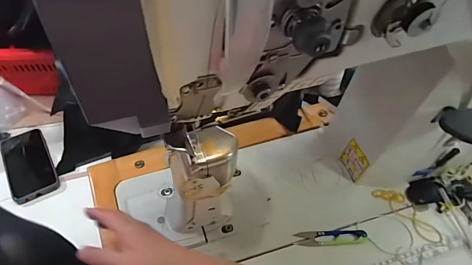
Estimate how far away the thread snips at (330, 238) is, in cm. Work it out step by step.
Edge pixels: (295, 242), (367, 237)
Physical size ≈ 10.6 cm
Apparent size = √((367 − 295)² + (242 − 237)²) = 72 px
Focal length ≈ 350 px
Depth = focal length × physical size / apparent size = 350 × 10.6 / 72 = 51.5 cm
